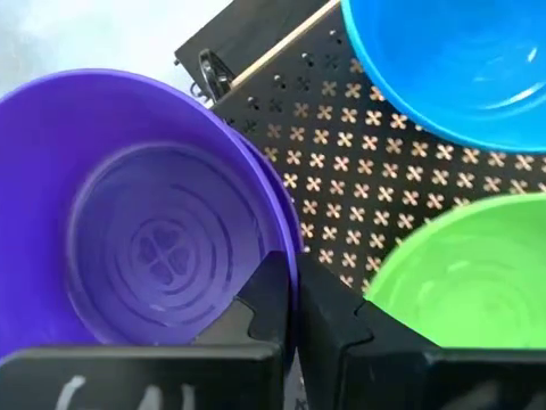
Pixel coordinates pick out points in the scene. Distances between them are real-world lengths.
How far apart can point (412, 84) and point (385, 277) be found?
0.08 meters

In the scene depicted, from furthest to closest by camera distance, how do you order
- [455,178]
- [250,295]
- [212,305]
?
[455,178] > [212,305] > [250,295]

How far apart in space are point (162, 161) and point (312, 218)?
0.08m

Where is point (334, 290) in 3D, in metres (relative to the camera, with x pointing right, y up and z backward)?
(0.013, -0.018, -0.080)

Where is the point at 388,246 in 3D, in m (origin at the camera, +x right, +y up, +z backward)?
(0.055, -0.020, -0.177)

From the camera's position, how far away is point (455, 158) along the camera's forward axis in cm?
17.0

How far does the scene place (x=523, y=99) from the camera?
0.489 feet

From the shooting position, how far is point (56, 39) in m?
1.07

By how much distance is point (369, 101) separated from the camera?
171 mm

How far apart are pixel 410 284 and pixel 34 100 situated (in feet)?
0.52

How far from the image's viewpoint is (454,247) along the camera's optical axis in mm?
159

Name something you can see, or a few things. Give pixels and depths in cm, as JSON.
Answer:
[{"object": "purple bowl", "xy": [110, 240], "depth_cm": 14.4}]

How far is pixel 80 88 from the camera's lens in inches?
4.20

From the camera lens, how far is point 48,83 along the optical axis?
0.10 meters

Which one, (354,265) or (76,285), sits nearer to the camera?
(76,285)

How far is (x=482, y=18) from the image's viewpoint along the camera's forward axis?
0.510 ft

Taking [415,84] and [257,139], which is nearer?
[415,84]

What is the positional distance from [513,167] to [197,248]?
144mm
